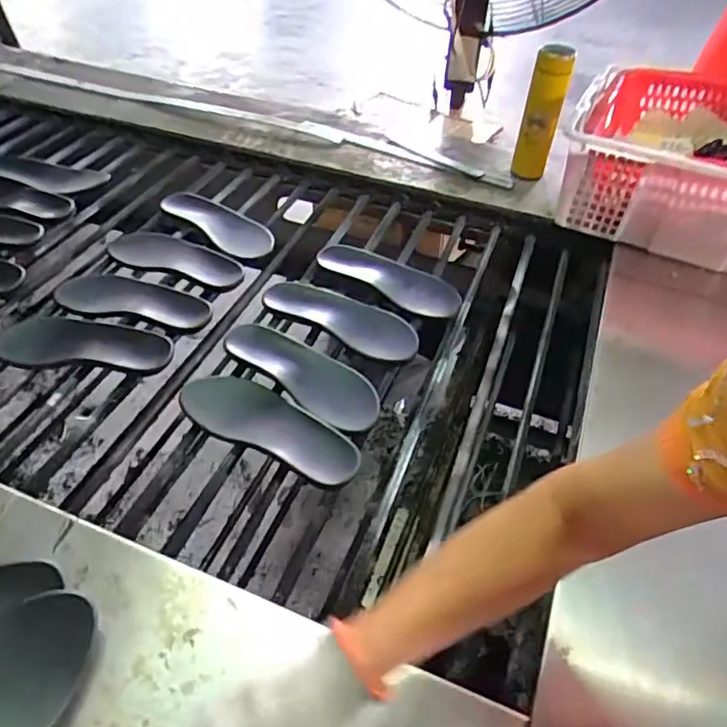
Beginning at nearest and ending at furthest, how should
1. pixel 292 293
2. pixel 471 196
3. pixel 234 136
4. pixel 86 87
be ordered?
pixel 292 293
pixel 471 196
pixel 234 136
pixel 86 87

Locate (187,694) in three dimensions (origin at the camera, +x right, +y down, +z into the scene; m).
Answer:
(-0.152, 0.285, 0.484)

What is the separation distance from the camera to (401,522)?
924 millimetres

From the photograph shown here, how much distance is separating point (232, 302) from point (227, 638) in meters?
0.498

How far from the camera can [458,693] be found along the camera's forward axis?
486mm

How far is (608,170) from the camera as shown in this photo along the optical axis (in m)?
0.861

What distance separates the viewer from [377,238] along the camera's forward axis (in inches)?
41.75

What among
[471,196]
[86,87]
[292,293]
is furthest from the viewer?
[86,87]

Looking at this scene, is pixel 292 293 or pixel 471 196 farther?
pixel 471 196

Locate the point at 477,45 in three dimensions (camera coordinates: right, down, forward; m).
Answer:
(0.272, -0.756, 1.335)

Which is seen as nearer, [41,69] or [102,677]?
[102,677]

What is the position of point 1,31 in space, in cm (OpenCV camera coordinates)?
(-143.7, -131.6, 222.5)

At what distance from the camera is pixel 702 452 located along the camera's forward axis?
0.302 meters

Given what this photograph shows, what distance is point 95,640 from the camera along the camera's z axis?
509 mm

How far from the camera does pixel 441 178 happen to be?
3.471 ft

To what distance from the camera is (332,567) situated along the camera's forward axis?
4.478 feet

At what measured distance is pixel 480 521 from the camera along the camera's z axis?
41.9cm

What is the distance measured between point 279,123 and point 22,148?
1.834 ft

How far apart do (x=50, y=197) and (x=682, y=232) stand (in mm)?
1088

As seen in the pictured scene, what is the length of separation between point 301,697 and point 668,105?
1.112m

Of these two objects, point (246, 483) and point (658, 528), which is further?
point (246, 483)

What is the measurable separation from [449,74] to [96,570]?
1.315 metres

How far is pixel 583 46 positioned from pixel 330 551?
2373 millimetres
